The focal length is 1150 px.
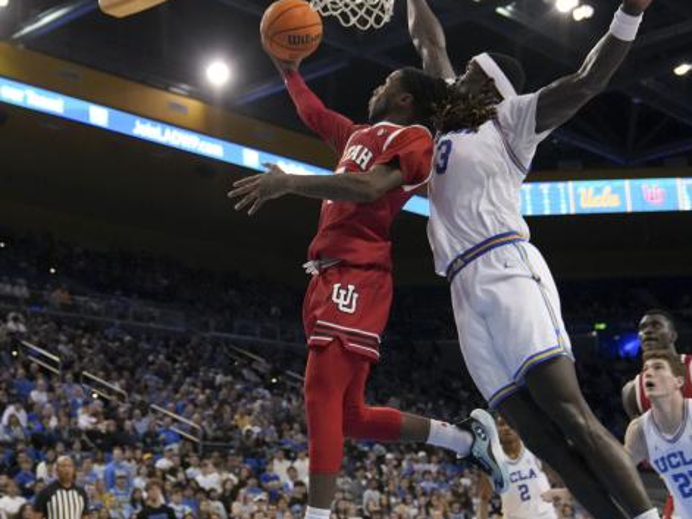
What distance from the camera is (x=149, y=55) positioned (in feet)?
71.2

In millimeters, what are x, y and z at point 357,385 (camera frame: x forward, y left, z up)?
(4482, -45, -494)

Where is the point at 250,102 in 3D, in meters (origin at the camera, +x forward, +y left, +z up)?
(22.99, 1.91, 3.12)

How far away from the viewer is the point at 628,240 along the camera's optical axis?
111ft

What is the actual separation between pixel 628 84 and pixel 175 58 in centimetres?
877

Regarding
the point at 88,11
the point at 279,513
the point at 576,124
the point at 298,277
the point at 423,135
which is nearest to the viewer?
the point at 423,135

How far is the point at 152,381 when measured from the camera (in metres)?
20.9

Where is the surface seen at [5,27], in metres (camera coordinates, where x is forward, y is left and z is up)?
(18.87, 5.62, 3.82)

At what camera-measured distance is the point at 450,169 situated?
14.6 ft

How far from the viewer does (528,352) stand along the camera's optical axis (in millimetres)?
4101

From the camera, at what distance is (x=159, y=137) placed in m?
20.9

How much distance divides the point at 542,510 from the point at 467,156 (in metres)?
5.71

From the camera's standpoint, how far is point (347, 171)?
4350mm

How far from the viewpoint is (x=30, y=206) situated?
2592cm

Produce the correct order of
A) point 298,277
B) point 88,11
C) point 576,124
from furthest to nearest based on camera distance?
point 298,277, point 576,124, point 88,11

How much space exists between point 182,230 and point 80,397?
10389 mm

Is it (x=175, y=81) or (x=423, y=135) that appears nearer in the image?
(x=423, y=135)

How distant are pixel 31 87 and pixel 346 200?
16092mm

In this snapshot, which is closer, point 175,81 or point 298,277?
point 175,81

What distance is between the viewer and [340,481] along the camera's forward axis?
1866cm

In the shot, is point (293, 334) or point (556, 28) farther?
point (293, 334)

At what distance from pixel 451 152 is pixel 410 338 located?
27.0 meters

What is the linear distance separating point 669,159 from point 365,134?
87.6ft
